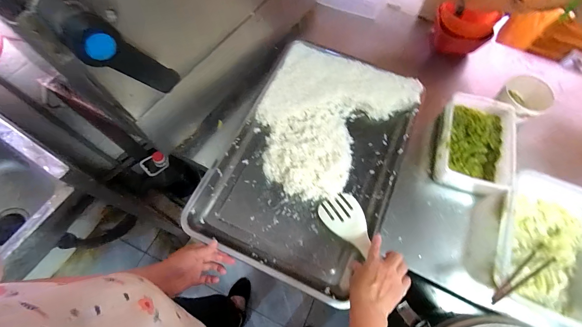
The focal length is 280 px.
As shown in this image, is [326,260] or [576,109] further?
[576,109]

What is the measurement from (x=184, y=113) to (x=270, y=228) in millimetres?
323

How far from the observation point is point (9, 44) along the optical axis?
730 mm

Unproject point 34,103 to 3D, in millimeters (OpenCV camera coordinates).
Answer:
(-821, -193, 885)

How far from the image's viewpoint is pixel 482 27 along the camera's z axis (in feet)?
2.487

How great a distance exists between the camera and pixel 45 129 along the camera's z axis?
3.175ft

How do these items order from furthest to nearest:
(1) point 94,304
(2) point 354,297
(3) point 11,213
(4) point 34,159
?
(3) point 11,213 > (4) point 34,159 > (2) point 354,297 > (1) point 94,304

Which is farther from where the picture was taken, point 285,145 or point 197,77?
point 285,145

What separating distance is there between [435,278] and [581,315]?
0.271 m

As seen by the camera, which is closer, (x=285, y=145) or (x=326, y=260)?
(x=326, y=260)

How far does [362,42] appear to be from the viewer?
995 millimetres

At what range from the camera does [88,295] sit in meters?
0.232

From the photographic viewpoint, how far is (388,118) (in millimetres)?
734

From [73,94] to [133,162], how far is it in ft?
1.973

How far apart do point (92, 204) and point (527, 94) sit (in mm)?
1640

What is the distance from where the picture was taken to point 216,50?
1.878ft

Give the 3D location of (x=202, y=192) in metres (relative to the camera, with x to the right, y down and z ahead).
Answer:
(-0.196, 0.064, 0.615)

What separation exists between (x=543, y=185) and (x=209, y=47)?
78.6 centimetres

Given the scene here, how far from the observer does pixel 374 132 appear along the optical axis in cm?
72.6

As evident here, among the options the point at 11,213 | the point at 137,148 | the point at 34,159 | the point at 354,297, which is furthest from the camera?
the point at 137,148

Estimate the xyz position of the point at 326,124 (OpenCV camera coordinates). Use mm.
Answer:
(90, -99, 702)

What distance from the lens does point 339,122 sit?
2.377ft

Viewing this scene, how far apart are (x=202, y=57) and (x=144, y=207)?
100.9 centimetres
